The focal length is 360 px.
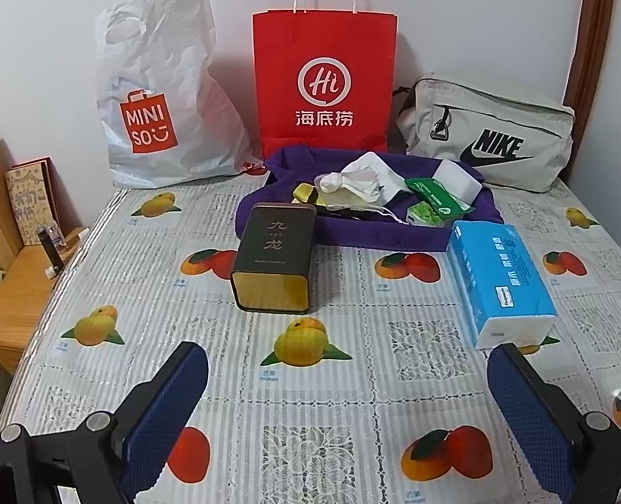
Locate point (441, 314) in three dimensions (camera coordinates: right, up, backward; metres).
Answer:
(0.147, -0.071, -0.378)

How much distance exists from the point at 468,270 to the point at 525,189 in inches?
13.95

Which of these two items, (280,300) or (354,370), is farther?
(280,300)

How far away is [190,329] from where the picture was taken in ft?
1.21

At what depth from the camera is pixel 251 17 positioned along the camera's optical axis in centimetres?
55.2

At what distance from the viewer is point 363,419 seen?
0.945 feet

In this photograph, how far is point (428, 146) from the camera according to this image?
1.928 feet

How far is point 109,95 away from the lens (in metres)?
0.45

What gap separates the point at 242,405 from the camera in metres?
0.30

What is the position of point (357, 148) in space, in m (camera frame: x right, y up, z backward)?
(0.080, 0.183, -0.603)

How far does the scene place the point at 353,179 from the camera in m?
0.53

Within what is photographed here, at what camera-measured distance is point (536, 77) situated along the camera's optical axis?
0.62 m

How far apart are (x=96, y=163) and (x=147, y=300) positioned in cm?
51.6

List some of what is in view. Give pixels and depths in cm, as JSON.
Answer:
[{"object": "purple cloth", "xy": [353, 237], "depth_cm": 45.3}, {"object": "fruit-print table", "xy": [331, 446], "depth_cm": 27.0}, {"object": "white Miniso bag", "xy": [163, 104], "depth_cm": 45.5}, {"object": "white block", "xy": [457, 177], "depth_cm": 50.5}, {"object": "blue tissue pack", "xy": [500, 280], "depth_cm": 33.1}, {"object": "red paper bag", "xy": [323, 77], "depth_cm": 52.1}]

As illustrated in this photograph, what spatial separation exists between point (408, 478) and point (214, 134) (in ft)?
1.71

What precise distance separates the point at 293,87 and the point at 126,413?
0.55 meters

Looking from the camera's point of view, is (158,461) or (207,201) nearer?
(158,461)

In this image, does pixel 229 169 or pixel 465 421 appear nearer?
pixel 465 421
